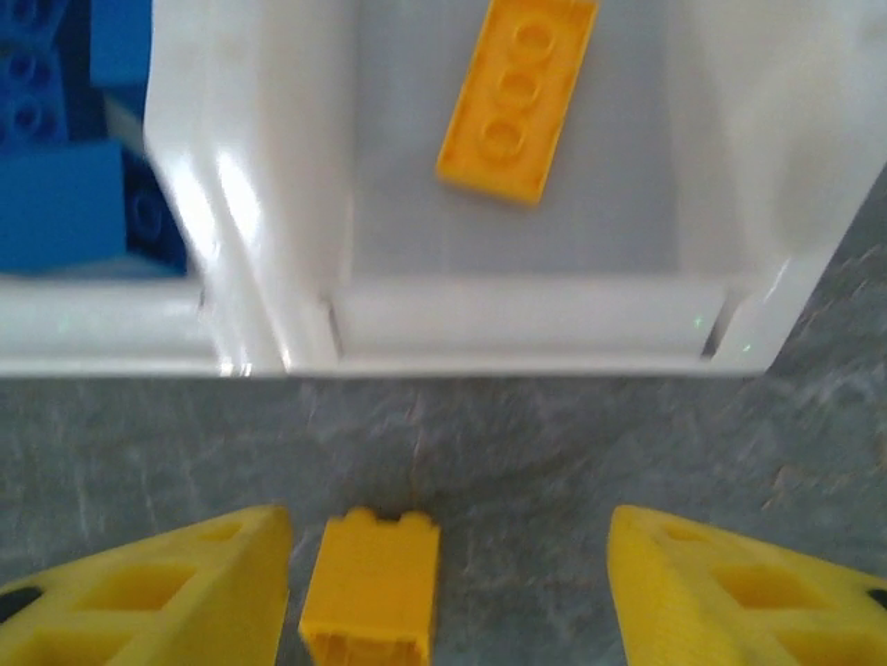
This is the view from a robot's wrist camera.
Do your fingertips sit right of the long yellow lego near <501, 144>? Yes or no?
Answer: No.
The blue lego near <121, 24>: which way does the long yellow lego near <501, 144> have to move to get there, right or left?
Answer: left
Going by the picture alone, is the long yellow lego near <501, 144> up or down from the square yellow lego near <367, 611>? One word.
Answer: up
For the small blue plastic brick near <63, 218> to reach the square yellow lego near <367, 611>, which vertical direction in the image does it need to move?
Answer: down
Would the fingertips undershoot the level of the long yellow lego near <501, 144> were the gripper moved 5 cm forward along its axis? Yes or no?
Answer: Yes.
